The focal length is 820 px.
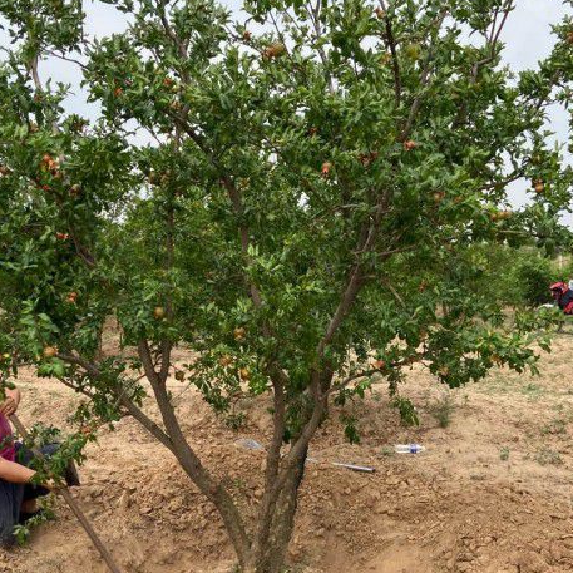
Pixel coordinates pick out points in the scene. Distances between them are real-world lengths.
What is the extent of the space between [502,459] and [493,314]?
11.3ft

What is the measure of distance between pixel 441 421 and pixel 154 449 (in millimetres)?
2990

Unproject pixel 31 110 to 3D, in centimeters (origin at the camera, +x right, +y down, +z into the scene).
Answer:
(-139, -96, 448)

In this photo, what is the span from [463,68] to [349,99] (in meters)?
1.28

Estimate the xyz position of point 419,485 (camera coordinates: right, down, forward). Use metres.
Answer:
(1.09, 1.64, 6.73)

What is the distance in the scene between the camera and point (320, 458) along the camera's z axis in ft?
25.0

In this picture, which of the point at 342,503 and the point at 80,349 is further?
the point at 342,503

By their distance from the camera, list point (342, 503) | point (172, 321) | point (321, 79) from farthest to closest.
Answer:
point (342, 503) > point (172, 321) > point (321, 79)

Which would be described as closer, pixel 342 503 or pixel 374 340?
pixel 374 340

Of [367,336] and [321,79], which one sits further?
[367,336]

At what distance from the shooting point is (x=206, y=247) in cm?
517

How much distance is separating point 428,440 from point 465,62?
4571 millimetres

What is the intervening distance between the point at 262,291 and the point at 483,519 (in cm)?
300

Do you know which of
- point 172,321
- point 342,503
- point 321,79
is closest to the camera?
point 321,79

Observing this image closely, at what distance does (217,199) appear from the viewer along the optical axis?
502 centimetres

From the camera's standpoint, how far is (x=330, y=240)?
181 inches

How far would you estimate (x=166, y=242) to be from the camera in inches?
205

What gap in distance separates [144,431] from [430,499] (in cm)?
348

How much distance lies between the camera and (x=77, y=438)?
15.2 feet

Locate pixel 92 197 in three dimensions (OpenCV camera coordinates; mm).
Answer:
(-1051, -481, 4438)

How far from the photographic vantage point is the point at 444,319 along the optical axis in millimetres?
4520

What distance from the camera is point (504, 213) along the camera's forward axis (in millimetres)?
3866

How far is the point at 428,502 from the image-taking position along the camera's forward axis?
21.0ft
